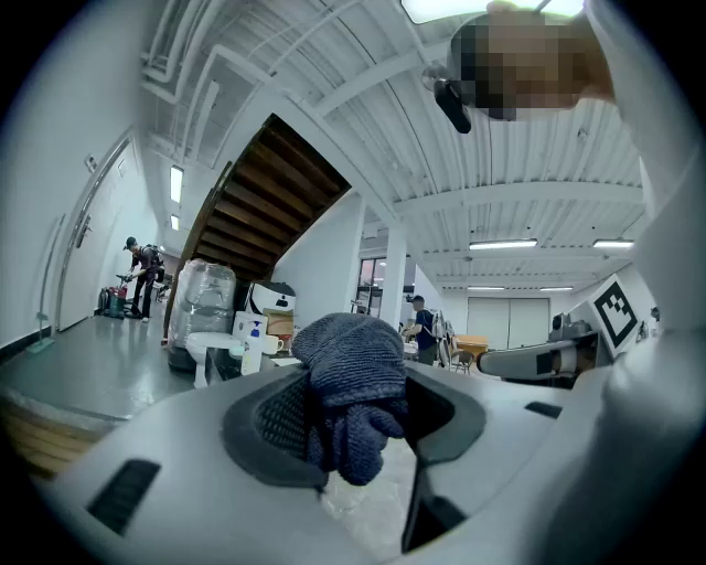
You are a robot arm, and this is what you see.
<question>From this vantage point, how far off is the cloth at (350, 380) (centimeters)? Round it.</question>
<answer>7</answer>
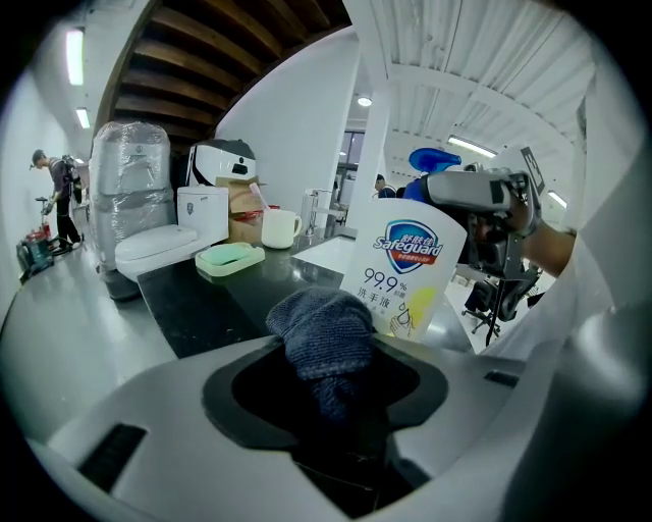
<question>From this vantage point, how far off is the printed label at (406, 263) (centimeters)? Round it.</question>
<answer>11</answer>
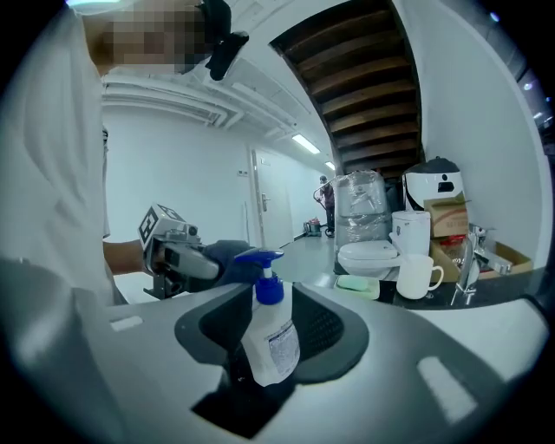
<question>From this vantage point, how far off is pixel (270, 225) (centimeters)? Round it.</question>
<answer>248</answer>
